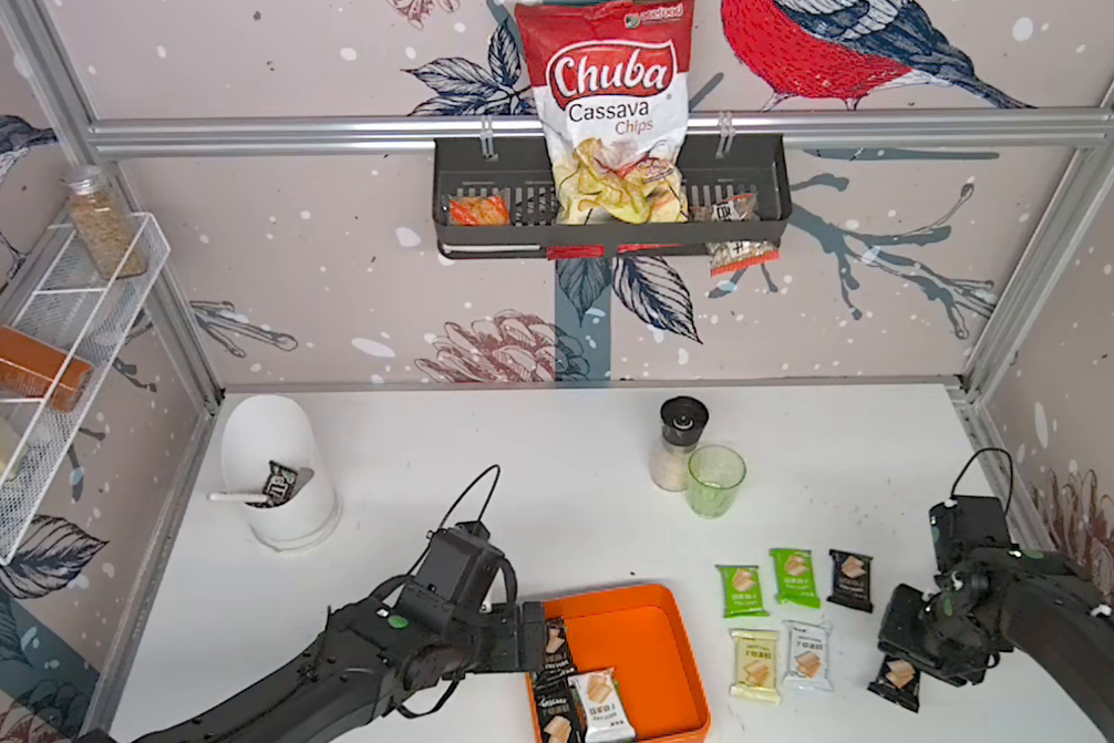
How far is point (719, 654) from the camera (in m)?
0.948
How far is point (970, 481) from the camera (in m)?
0.749
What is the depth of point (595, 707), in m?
0.873
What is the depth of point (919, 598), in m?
0.818
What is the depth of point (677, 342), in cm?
123.6
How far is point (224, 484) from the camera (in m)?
0.971
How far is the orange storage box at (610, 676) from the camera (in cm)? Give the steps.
Actual size ≈ 19.8 cm
Edge pixels: (527, 689), (693, 662)
Size in the image = √((693 − 527)² + (689 − 662)²) = 168 px
Focal length ≈ 810 px
Depth = focal length × actual size / size in the image = 810 × 19.8 / 168 = 95.5 cm
